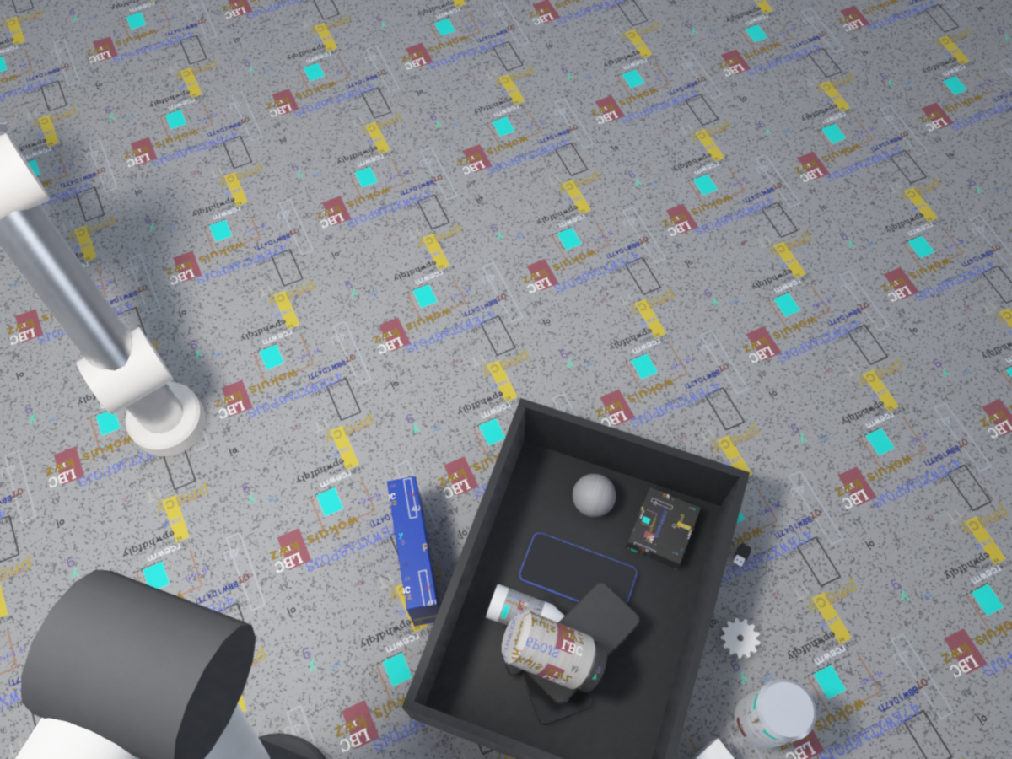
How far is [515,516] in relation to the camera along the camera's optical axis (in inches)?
49.81

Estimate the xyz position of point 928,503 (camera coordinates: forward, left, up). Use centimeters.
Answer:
(127.6, -57.0, -16.7)

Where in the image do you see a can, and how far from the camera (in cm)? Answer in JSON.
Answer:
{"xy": [775, 714], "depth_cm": 104.5}

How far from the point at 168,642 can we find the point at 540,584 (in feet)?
2.204

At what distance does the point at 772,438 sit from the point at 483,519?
1.442 feet

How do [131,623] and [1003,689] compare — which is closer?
[131,623]

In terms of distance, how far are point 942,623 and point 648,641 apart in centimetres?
37.7

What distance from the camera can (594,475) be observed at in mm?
1241

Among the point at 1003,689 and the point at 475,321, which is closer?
the point at 1003,689

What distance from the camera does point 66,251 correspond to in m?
1.048

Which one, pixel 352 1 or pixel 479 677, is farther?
pixel 352 1

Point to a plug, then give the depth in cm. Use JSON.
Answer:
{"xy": [741, 554], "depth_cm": 123.7}

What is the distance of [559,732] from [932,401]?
2.281ft

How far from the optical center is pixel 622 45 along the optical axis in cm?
162.4

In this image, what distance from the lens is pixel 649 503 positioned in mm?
1243

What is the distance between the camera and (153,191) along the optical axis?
4.903 ft

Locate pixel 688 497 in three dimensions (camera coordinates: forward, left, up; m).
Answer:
(1.276, -0.246, -0.160)

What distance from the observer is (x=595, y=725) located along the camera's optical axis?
3.782 ft

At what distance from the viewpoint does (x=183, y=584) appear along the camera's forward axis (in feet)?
4.033
